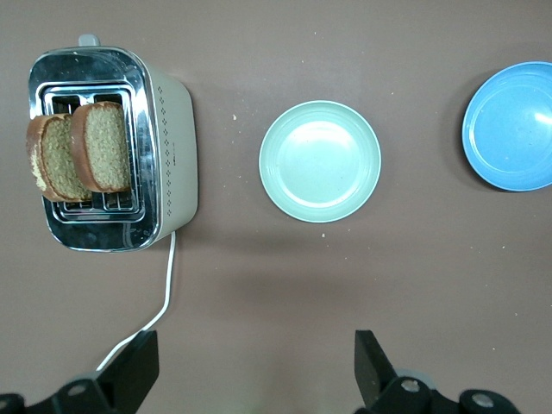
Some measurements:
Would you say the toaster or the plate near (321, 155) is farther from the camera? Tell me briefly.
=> The plate is farther.
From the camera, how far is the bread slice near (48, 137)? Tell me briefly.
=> Around 0.371 metres.
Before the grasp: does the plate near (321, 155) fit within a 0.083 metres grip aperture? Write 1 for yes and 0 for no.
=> 0
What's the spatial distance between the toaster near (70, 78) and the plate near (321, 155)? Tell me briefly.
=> approx 0.367 metres
